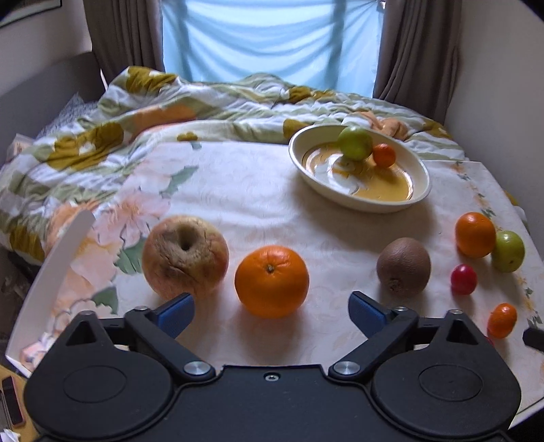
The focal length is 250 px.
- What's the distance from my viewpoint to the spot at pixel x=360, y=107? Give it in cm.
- 91.2 centimetres.
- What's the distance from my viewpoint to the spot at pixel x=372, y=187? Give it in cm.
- 30.7 centimetres.
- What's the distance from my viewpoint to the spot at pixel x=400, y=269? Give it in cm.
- 19.2 centimetres.
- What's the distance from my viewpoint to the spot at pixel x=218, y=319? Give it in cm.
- 19.6 centimetres.
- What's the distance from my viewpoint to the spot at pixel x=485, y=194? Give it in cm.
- 33.0 centimetres.
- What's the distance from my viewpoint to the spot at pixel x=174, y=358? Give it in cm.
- 6.4 centimetres.
